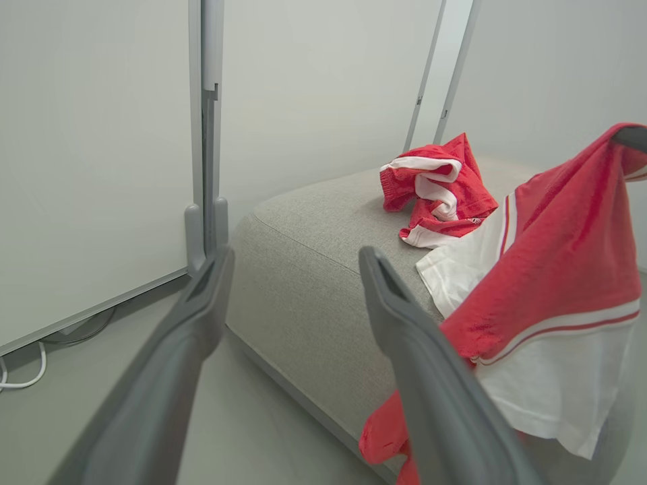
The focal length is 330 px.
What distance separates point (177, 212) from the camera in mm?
719

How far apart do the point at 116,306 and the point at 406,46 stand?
50.17 inches

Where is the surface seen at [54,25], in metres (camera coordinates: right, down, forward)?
(-0.382, -0.308, 0.421)

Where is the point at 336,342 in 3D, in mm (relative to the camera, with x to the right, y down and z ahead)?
(17, 127, 425)

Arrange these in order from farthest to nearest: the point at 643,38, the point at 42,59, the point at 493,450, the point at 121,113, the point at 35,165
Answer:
the point at 643,38 → the point at 121,113 → the point at 35,165 → the point at 42,59 → the point at 493,450

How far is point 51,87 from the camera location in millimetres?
449

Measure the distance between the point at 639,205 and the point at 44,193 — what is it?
1717 millimetres

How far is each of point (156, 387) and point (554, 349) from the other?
0.865 ft

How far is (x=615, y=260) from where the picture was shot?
0.216m

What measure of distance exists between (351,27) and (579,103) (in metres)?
0.830

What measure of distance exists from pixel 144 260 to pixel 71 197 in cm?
20.7

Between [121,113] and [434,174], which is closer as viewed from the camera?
[434,174]

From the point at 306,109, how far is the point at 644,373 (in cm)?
108.3

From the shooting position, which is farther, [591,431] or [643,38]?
[643,38]

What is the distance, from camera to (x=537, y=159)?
125.2 cm

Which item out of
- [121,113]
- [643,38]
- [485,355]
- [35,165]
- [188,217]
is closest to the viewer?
[485,355]

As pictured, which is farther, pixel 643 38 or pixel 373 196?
pixel 643 38

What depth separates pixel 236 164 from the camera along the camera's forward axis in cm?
80.0

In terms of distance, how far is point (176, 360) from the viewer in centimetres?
6.7

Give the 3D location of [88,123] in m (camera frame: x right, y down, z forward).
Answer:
(-0.385, -0.196, 0.507)

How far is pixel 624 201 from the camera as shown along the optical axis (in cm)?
20.4

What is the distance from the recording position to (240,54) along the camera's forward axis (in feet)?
2.239

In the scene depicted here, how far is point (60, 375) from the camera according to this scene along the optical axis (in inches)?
23.04
